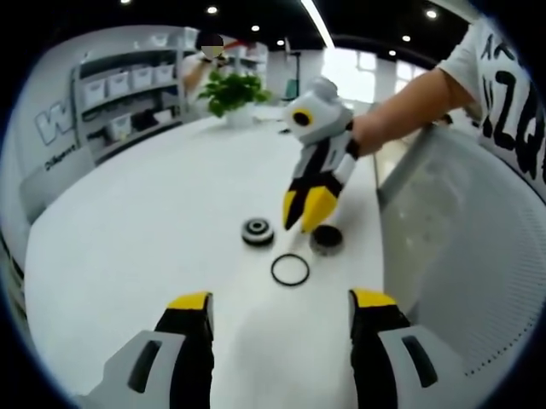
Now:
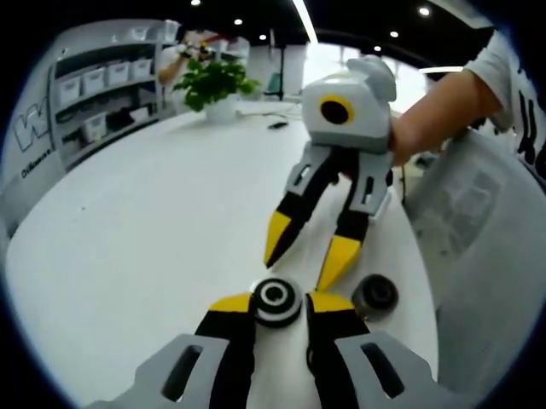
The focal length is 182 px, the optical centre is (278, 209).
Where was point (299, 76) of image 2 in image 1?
hidden
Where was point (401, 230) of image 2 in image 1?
[367, 207]
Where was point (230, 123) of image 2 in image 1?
[248, 128]
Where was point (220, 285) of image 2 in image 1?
[228, 227]
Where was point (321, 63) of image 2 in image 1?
[338, 68]
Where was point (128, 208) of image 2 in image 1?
[166, 188]
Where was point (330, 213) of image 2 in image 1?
hidden
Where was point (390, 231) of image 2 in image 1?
[356, 206]
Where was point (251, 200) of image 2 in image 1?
[256, 183]
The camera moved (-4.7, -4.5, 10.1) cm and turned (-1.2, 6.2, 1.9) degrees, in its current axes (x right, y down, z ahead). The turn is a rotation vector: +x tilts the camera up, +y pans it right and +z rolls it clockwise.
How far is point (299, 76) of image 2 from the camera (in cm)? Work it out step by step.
Match in image 1: hidden, so can't triangulate
Depth by eye ≈ 358.3 cm
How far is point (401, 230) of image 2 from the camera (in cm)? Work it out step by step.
Match in image 1: (367, 207)
Lens distortion: too large to triangulate
Depth by eye ≈ 21.2 cm
